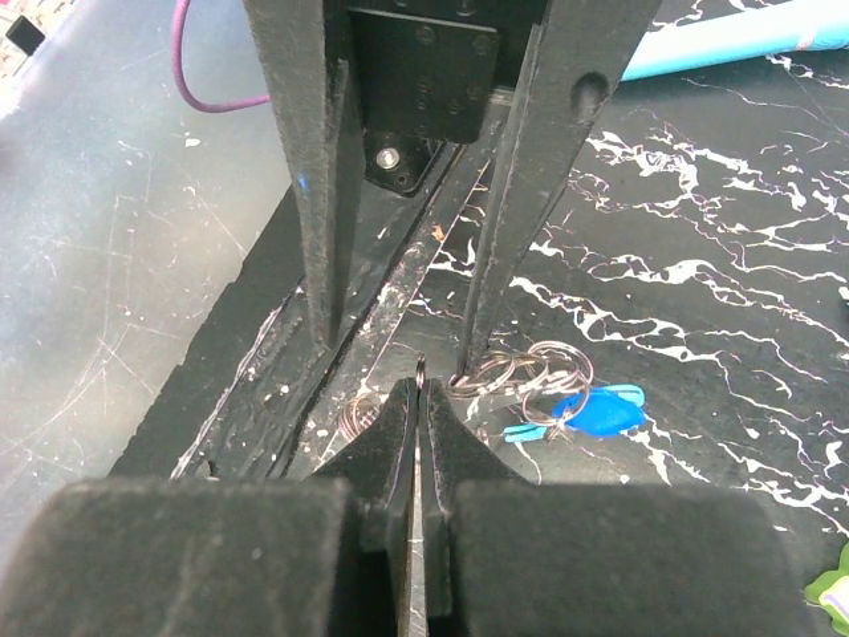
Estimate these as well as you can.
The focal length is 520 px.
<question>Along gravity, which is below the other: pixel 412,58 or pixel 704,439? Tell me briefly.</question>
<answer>It's pixel 704,439.</answer>
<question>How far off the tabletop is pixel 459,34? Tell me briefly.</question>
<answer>Its height is 0.279 m.</answer>
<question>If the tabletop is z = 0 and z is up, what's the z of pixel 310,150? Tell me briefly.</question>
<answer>Its height is 0.285 m.</answer>
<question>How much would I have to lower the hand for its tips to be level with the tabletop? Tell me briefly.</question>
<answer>The drop is 0.238 m.</answer>
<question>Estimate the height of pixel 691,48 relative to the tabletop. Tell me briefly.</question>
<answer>It's 0.027 m up.</answer>
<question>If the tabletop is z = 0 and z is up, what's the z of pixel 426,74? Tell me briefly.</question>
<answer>Its height is 0.266 m.</answer>
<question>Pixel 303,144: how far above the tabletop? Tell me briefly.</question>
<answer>Its height is 0.286 m.</answer>
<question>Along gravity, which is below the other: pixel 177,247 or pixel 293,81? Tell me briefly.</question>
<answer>Pixel 177,247 is lower.</answer>
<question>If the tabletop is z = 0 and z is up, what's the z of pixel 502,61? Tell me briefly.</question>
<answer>Its height is 0.270 m.</answer>
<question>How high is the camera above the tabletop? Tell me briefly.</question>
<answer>The camera is at 0.384 m.</answer>
